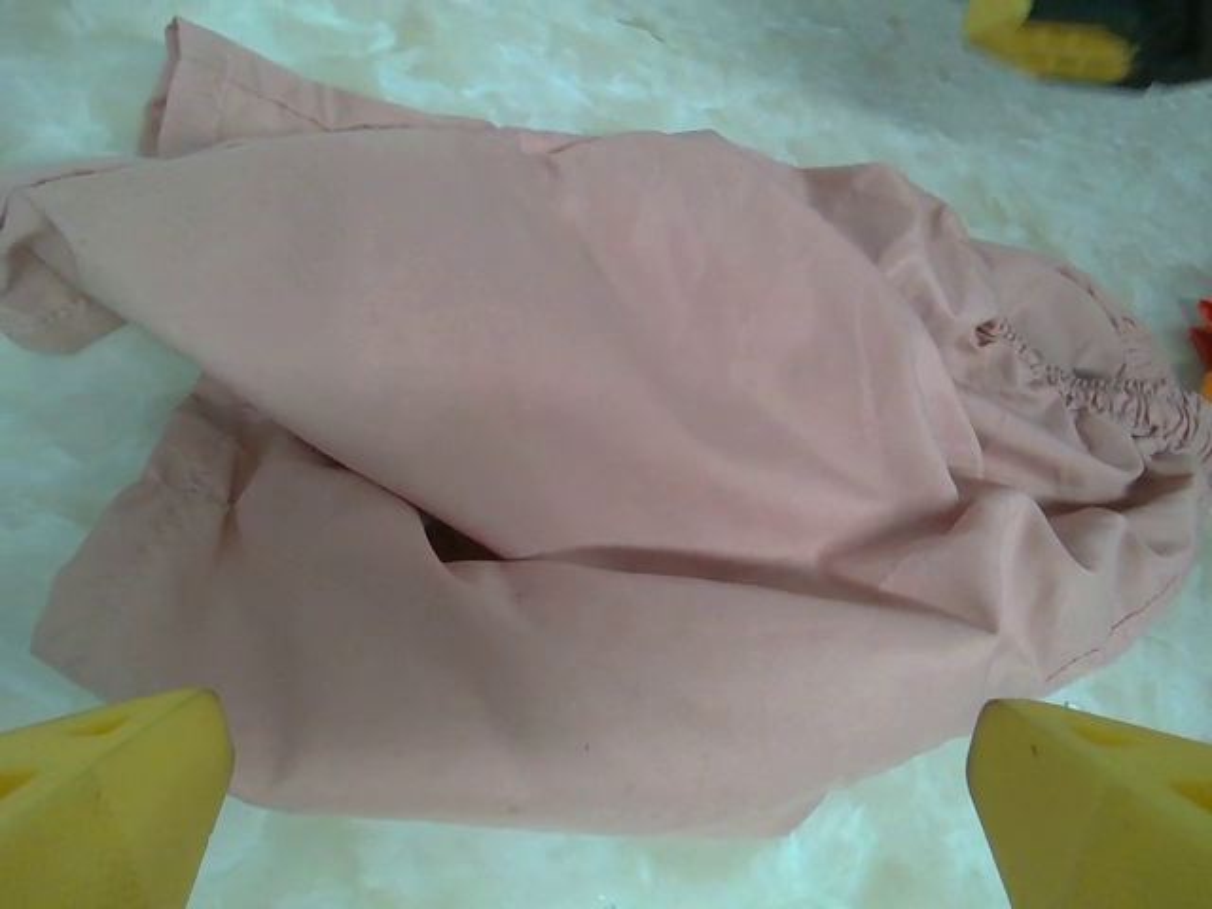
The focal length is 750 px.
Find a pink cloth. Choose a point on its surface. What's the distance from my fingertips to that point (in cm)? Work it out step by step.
Where the fingertips would meet: pixel (599, 732), depth ≈ 9.4 cm
Pink cloth: pixel (822, 472), depth ≈ 28.5 cm
Ahead = object depth − fingertip depth = 28.5 − 9.4 = 19.1 cm
Right of the fingertips ≈ 8.7 cm
Down from the fingertips ≈ -3.0 cm
Distance = √(ahead² + right² + down²) = √(19.1² + 8.7² + (-3.0)²) = 21.2 cm
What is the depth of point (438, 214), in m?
0.227
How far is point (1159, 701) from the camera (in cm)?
34.2
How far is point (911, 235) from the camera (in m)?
0.316
